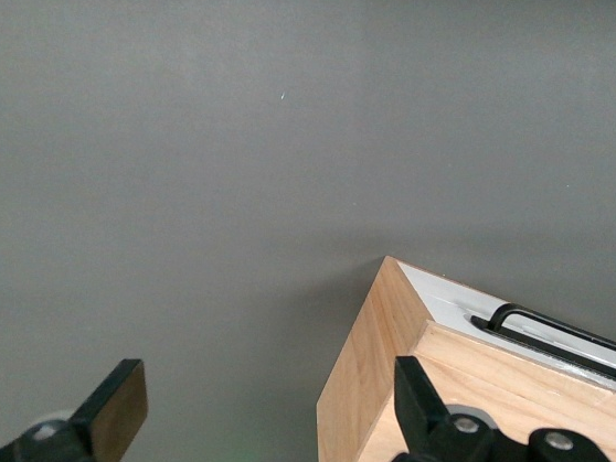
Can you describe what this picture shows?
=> Two dark gripper fingers are at the bottom of the view, with a piece of light wooden furniture that has a white panel and a handle at the lower right, against a plain grey surface.
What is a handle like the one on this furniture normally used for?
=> Pulling something open or closed
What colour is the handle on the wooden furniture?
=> The handle is black.
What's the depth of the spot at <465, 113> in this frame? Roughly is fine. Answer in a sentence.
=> The spot at <465, 113> sits about 54 cm away.
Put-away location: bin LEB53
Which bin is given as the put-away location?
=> Bin LEB53
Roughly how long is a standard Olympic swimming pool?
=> About 50 metres
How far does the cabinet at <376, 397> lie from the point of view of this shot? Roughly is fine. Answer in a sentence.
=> I'd estimate 43 cm.
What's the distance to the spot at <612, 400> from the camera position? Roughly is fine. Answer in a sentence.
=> It's 40 cm away.
